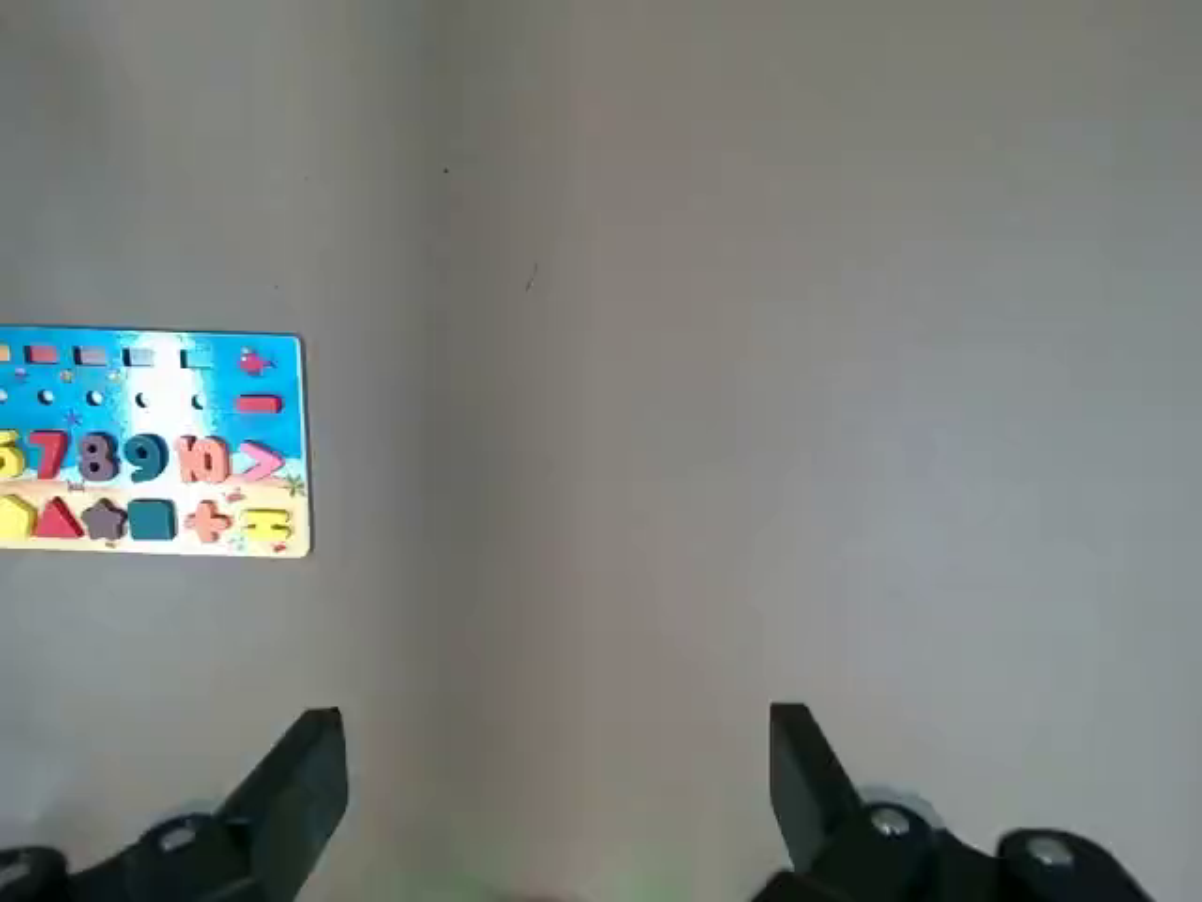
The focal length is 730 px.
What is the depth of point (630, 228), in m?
0.538
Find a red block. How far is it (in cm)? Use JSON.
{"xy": [57, 525], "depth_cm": 58.6}
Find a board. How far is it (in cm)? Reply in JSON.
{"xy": [153, 442], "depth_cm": 57.2}
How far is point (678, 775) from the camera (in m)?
0.617
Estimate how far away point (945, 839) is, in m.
0.099
